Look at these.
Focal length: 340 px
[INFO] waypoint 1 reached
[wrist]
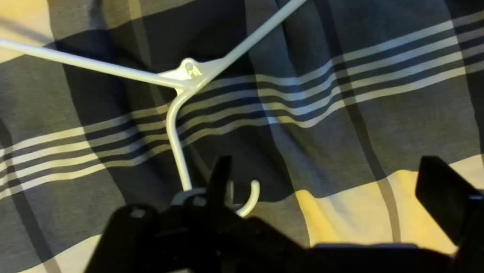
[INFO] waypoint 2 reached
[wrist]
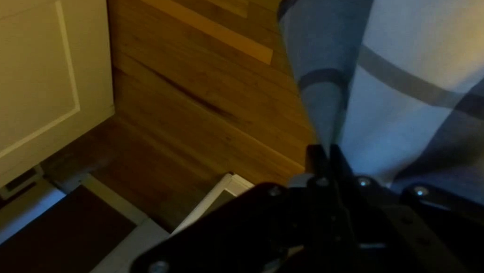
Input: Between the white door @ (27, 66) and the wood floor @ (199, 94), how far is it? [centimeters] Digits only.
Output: 67.4
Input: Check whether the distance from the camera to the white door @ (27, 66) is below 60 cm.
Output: No
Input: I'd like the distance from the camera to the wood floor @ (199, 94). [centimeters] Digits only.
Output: 155.6
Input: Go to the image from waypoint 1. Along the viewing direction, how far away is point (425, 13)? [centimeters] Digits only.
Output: 22.4
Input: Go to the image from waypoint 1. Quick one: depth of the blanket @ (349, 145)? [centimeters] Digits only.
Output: 25.4
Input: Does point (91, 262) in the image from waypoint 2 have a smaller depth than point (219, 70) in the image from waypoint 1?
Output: No
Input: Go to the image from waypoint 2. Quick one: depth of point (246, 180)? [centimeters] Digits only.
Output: 172.5
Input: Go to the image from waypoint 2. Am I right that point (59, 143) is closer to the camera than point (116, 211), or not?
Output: Yes
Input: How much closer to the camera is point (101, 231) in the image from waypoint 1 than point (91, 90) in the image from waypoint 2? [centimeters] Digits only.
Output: 148.5
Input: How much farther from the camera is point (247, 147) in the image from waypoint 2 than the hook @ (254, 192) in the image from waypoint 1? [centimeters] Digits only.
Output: 131.7
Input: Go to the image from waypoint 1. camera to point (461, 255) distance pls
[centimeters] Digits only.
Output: 8.0
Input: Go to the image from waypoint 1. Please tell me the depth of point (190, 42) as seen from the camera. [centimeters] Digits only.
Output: 23.4
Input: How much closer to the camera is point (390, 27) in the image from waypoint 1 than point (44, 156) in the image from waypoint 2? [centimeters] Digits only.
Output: 154.2
